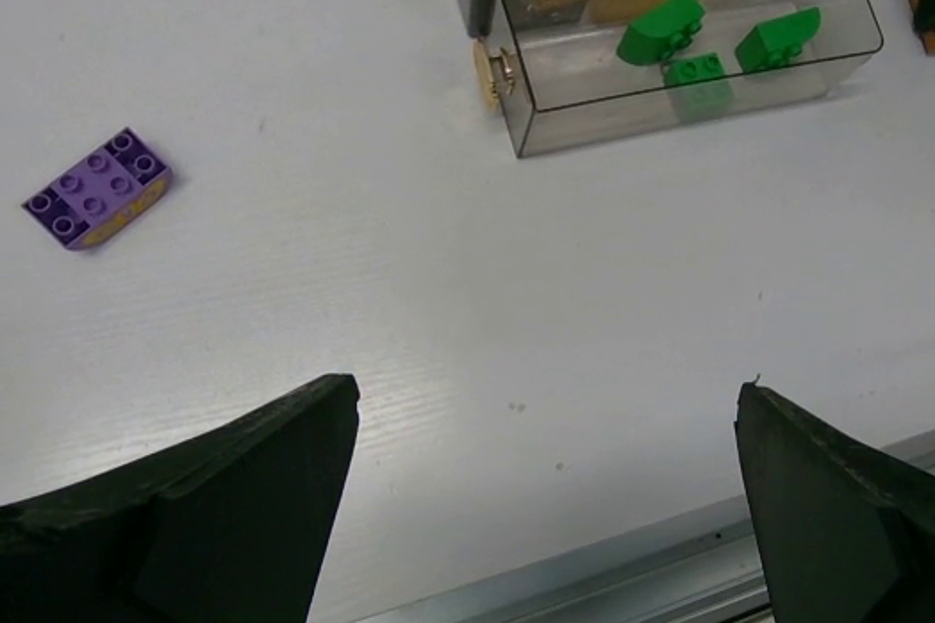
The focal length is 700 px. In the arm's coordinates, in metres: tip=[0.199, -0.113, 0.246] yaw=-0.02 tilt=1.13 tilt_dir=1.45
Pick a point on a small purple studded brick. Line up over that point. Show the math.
Small purple studded brick: pixel (116, 184)
Spot straight below the gripper: (465, 448)
Gap right in the image ≈ -0.183 m
Gap up in the image ≈ 0.126 m
Image right, in the arm's axes = (cos(yaw), sin(yaw)) = (cos(-0.02), sin(-0.02)) = (1.000, -0.020)
Image up, in the arm's axes = (-sin(yaw), cos(yaw)) = (0.020, 1.000)
Move = gap right · image right + gap up · image up = -0.183 · (1.000, -0.020) + 0.126 · (0.020, 1.000) = (-0.180, 0.130) m
Goal = tip + move = (0.199, -0.113) + (-0.180, 0.130) = (0.019, 0.017) m
Distance to move = √((-0.180)² + 0.130²) = 0.222 m
Lined up before moving (within 0.02 m)? 0.222 ≥ 0.02, so no
